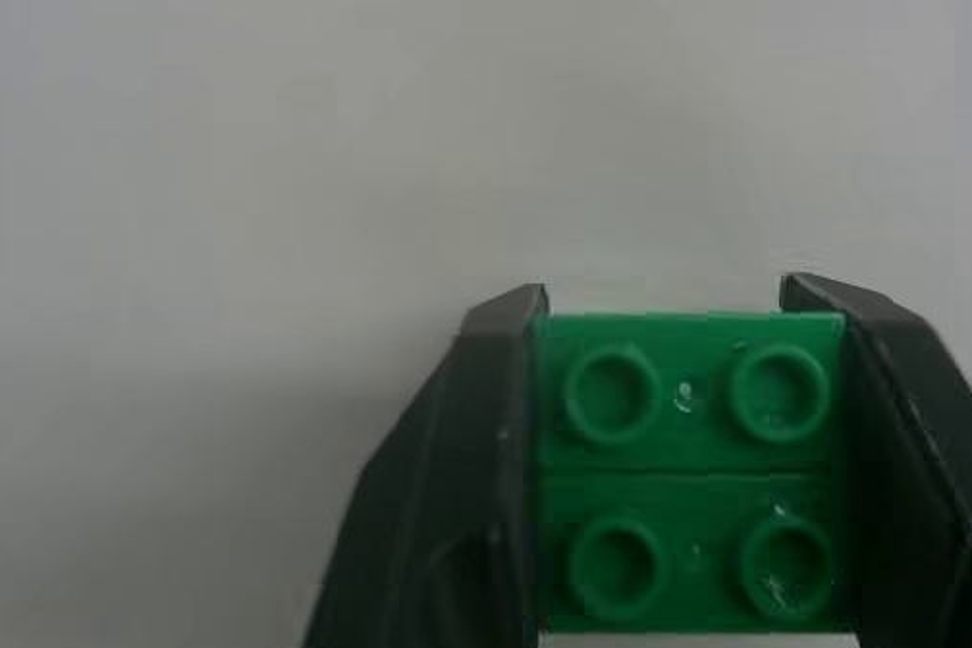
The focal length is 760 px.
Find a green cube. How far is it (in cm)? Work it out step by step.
Location: (691, 469)
Opposite edges: (694, 315), (694, 633)
Apparent span = 633 - 315 = 318 px
Actual span ≈ 3.0 cm
Distance from the camera = focal length · actual span / apparent span = 760 · 3.0 / 318 = 7.2 cm
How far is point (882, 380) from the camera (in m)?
0.069
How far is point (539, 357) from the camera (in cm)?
7.7
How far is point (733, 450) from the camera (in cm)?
7.4
